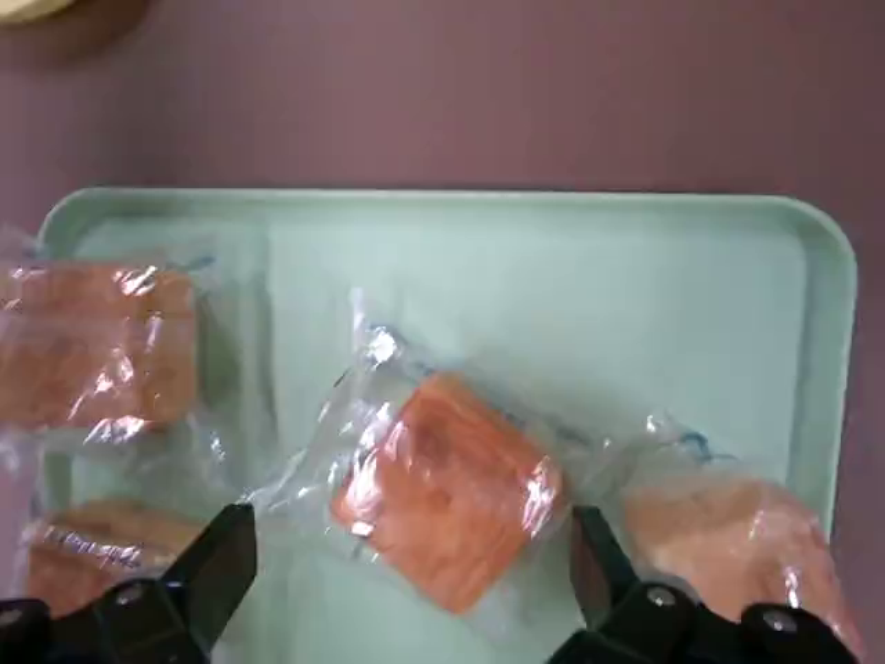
**Question:** How far in the gripper's pointing direction does the tray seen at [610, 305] lie beyond the fingertips?
**Answer:** 88 millimetres

**Question:** For alignment with the tray, what lateral step should the arm take?
**Answer:** right by 79 millimetres

**Question:** Does pointing the jaws straight at the tray require an upward or a downward shift in the gripper camera image?
**Answer:** up

